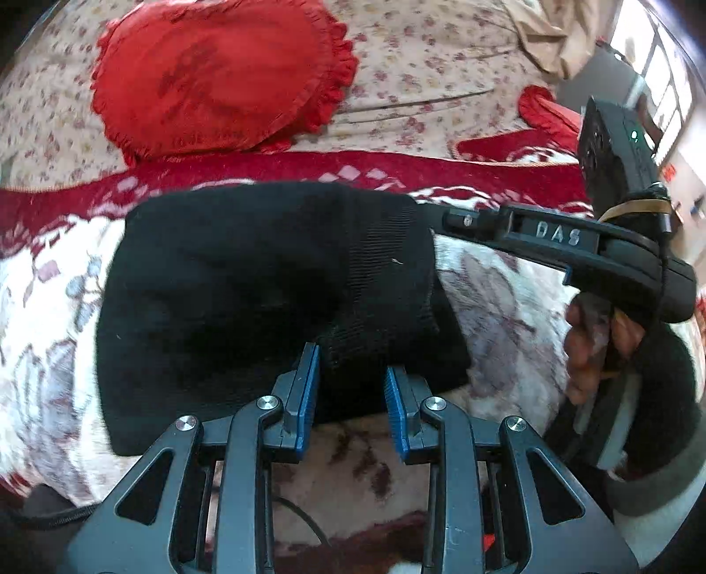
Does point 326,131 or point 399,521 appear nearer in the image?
point 399,521

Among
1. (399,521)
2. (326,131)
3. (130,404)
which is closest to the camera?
(130,404)

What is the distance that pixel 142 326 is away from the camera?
0.116 meters

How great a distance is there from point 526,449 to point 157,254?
18.4 centimetres

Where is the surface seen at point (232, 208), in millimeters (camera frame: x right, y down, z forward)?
(-66, -46, 140)

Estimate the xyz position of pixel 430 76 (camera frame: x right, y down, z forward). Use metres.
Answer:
(0.172, -0.451, 0.426)

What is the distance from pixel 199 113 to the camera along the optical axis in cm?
27.7

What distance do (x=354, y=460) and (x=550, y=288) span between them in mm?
278

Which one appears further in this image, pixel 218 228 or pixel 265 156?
pixel 265 156

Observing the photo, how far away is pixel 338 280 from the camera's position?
0.141 meters

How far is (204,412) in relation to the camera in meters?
0.115

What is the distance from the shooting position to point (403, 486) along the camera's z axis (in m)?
0.147

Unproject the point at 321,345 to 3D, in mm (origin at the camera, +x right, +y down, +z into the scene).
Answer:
(-13, 26, 129)

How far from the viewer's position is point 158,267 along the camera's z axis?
0.122 metres

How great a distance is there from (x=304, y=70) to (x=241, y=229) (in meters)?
0.322

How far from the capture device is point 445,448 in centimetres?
6.2

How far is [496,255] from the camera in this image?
259mm

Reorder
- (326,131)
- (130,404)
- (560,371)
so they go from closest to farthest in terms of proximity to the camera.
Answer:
1. (130,404)
2. (560,371)
3. (326,131)

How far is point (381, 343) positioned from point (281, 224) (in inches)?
3.23

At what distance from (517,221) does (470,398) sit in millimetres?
139

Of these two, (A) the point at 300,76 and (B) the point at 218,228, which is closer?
(B) the point at 218,228

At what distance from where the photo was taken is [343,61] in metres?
0.319

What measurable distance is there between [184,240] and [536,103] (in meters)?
0.829
